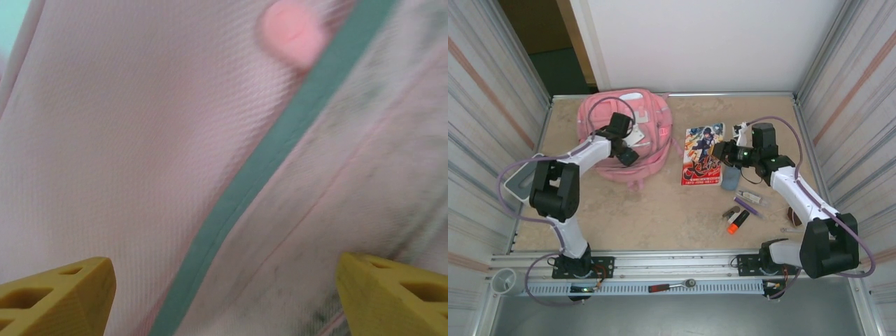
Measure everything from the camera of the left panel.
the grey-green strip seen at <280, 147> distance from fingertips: 0.045 m
